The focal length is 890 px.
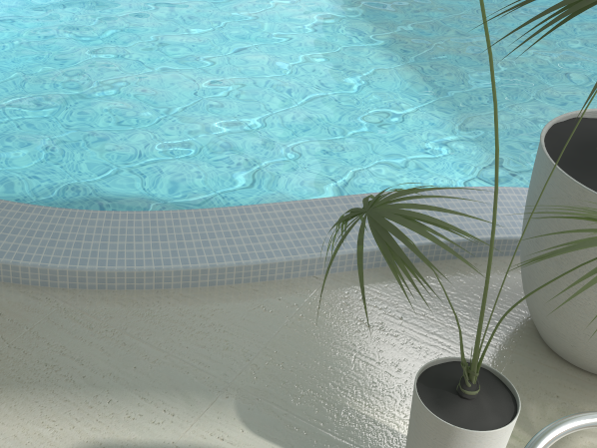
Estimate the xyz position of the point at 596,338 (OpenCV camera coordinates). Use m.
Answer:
(0.83, 0.32, 2.58)

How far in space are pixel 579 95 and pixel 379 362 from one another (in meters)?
3.05

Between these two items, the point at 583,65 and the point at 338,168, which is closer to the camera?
the point at 338,168

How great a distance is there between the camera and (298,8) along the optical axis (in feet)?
19.7

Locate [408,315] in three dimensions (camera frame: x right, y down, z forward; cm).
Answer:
(35, 29, 290)

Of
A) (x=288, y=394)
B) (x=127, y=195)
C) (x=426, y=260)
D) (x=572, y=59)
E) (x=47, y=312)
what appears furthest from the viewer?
(x=572, y=59)

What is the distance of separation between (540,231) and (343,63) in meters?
2.88

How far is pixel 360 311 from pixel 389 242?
992mm

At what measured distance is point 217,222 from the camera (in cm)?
309

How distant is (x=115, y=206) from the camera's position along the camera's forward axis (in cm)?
373

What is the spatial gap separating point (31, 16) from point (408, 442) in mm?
4201

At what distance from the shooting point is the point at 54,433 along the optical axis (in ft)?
7.62

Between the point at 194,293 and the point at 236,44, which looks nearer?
the point at 194,293

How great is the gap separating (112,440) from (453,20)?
4.48m

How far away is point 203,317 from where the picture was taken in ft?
9.12

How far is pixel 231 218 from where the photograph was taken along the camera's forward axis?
3.12 metres

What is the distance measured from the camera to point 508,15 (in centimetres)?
624

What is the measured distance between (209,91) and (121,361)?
2458 millimetres

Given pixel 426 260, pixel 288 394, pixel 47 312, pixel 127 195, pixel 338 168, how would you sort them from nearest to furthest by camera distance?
pixel 426 260, pixel 288 394, pixel 47 312, pixel 127 195, pixel 338 168

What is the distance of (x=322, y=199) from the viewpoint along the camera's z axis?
3290mm

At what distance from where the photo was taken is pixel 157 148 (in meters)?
4.18

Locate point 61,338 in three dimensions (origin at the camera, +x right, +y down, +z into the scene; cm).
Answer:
(-71, 34, 263)

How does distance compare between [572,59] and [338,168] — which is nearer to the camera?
[338,168]
